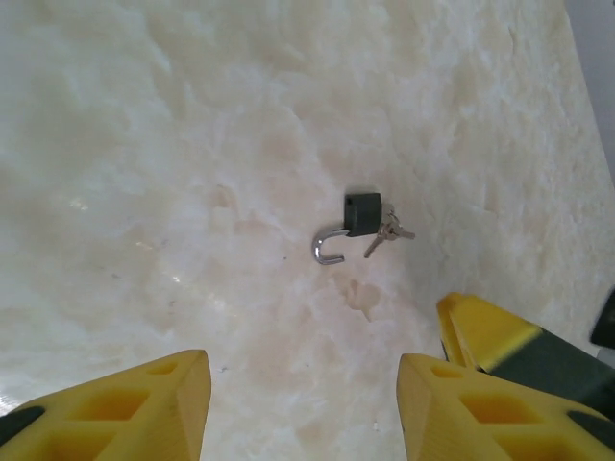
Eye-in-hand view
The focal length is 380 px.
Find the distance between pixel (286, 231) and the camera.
26.0 cm
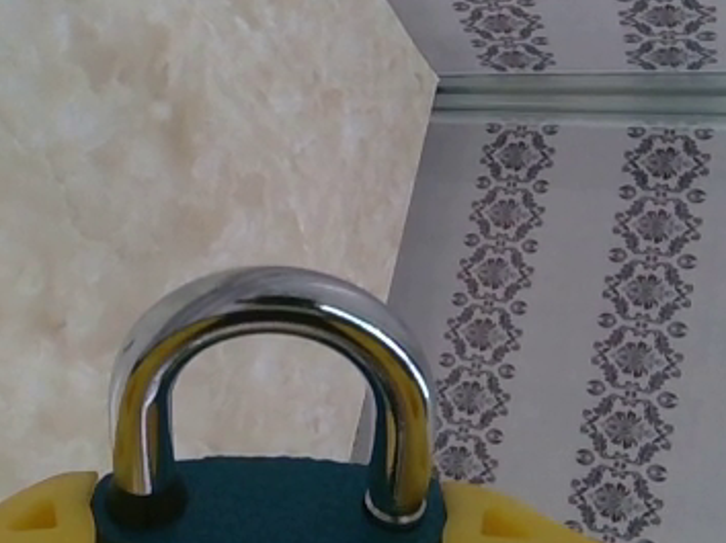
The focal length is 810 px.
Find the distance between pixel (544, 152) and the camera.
80.4 cm
